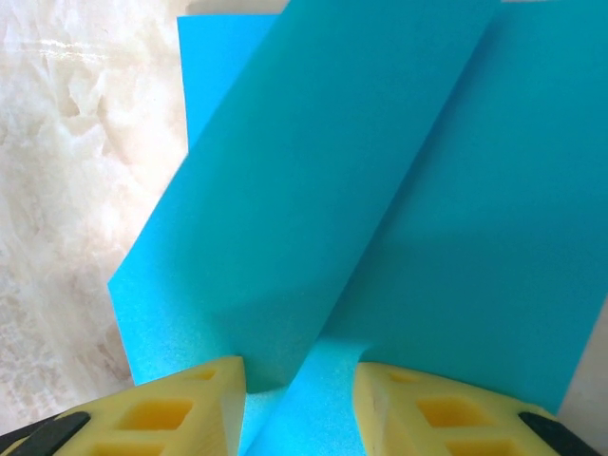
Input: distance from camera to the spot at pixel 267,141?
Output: 7.9 cm
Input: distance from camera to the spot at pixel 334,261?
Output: 8.1 cm
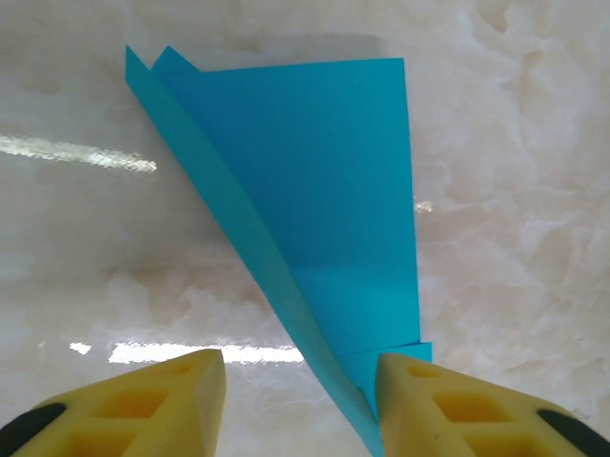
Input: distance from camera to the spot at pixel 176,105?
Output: 10.6 cm
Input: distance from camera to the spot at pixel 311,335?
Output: 13.0 cm
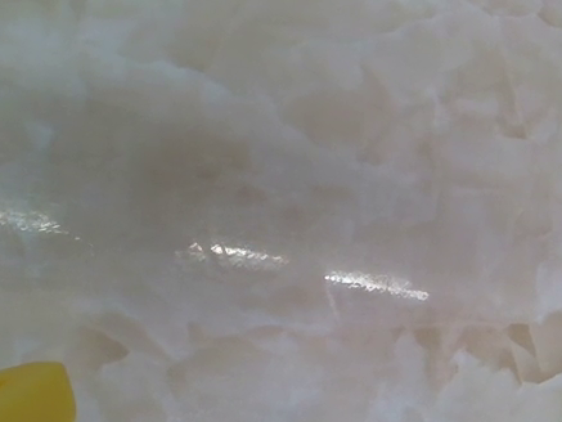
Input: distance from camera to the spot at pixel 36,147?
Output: 13.0 cm
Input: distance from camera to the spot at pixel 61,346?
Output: 13.1 cm
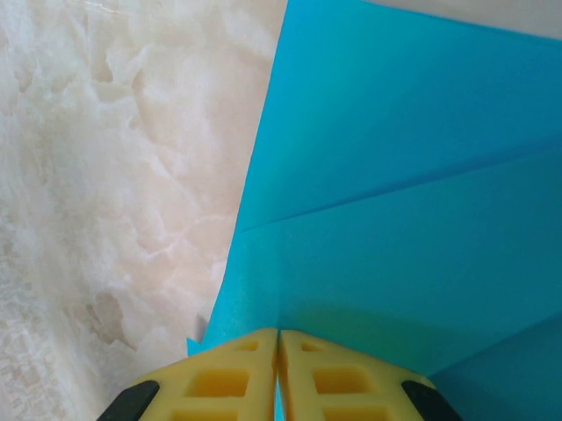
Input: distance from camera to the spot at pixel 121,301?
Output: 14.7 cm
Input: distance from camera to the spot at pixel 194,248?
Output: 10.8 cm
